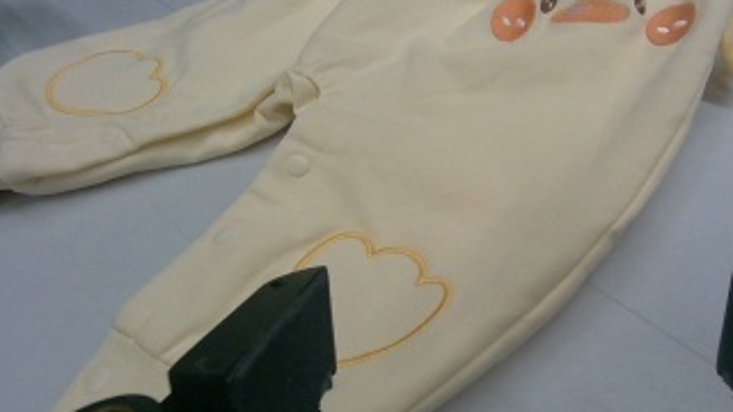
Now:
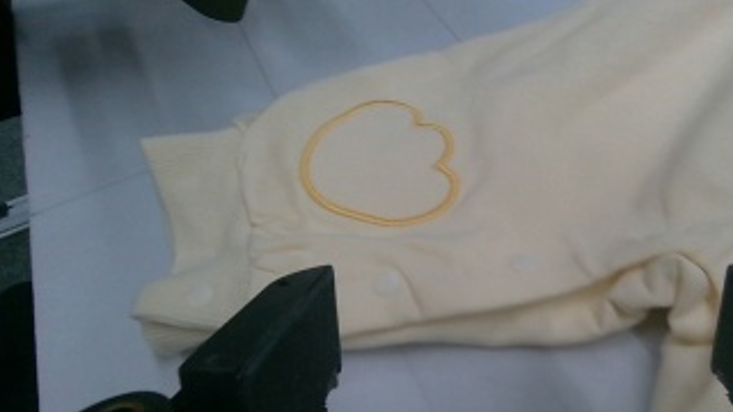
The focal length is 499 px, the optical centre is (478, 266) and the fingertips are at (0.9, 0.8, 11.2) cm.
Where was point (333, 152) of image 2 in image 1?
[71, 82]
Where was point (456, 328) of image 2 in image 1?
[163, 150]
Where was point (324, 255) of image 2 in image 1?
[61, 129]
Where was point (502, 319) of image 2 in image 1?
[196, 141]
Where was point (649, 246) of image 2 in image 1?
[276, 75]
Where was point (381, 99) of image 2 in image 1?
[110, 50]
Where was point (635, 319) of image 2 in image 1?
[280, 120]
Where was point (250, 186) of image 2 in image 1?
[0, 104]
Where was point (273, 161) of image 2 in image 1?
[19, 89]
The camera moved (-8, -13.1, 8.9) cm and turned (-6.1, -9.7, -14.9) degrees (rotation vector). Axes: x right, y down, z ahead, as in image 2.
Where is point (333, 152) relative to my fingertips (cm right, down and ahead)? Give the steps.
Match in image 1: (71, 82)
Lens distortion: small
Without the rotation = (71, 82) rotated by (6.1, 9.7, 14.9) degrees = (239, -42)
Shift in y = -42 − 152 = -194 px
Pixels from centre = -42 − 266 = -308 px
Depth = (focal length × move down − pixels from centre × move ahead) / shift = (499 × (-13.1) − (-308) × 8.9) / (-194) = (-6536.9 − (-2741.2)) / (-194) = -3795.7 / (-194) = 19.6 cm
Right of the camera = (x − centre x) × depth / focal length = (333 − 478) × 19.6 / 499 = -5.7 cm
Down from the camera = (y − centre y) × depth / focal length = (152 − 266) × 19.6 / 499 = -4.5 cm
Offset = (right, down, depth) − fingertips = (-5.7, -4.5, 19.6) − (0.9, 0.8, 11.2) = (-6.6, -5.3, 8.4) cm
Between the fingers? no
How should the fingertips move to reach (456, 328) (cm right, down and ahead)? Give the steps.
Match in image 1: (163, 150)
Lens distortion: small
Without the rotation = (163, 150) rotated by (6.1, 9.7, 14.9) degrees = (305, 41)
Shift in y = 41 − 328 = -287 px
Pixels from centre = 41 − 266 = -225 px
Depth = (focal length × move down − pixels from centre × move ahead) / shift = (499 × (-13.1) − (-225) × 8.9) / (-287) = (-6536.9 − (-2002.5)) / (-287) = -4534.4 / (-287) = 15.8 cm
Right of the camera = (x − centre x) × depth / focal length = (456 − 478) × 15.8 / 499 = -0.7 cm
Down from the camera = (y − centre y) × depth / focal length = (328 − 266) × 15.8 / 499 = 2.0 cm
Offset = (right, down, depth) − fingertips = (-0.7, 2.0, 15.8) − (0.9, 0.8, 11.2) = (-1.6, 1.2, 4.6) cm
Between the fingers? no
